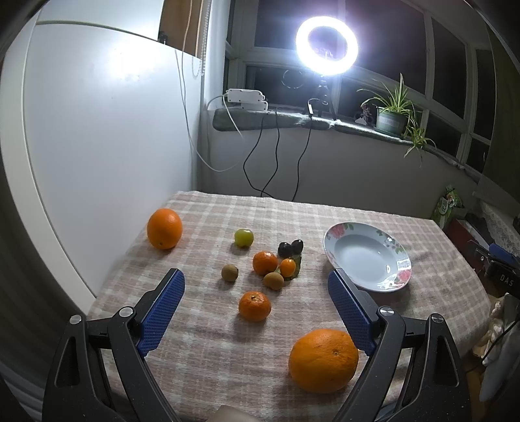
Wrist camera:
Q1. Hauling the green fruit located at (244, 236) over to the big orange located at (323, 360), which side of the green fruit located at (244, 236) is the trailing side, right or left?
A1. Left

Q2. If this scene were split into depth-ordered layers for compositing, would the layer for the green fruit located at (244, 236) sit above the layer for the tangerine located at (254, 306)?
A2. No

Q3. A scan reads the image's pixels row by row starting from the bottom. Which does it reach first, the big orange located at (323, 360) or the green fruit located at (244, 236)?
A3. The big orange

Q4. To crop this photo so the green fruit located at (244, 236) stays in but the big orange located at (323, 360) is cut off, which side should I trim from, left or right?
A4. Right

